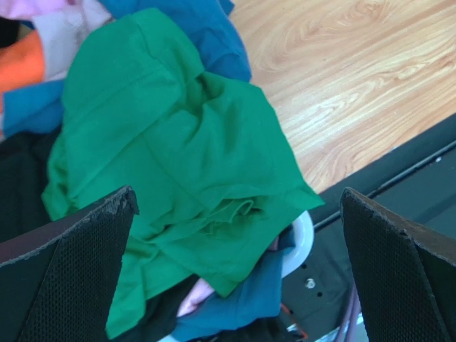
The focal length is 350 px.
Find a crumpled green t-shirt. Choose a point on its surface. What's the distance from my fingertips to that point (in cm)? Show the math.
Where the fingertips would meet: pixel (236, 195), depth ≈ 14.9 cm
Crumpled green t-shirt: pixel (163, 131), depth ≈ 23.3 cm
Forward = object depth - fingertip depth = 23.3 - 14.9 = 8.4 cm
Right of the fingertips ≈ -4.9 cm
Down from the fingertips ≈ -3.1 cm
Straight-line distance = √(forward² + right² + down²) = √(8.4² + (-4.9)² + (-3.1)²) = 10.2 cm
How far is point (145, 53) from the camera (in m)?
0.229
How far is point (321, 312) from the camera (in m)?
0.422
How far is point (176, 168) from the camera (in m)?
0.236
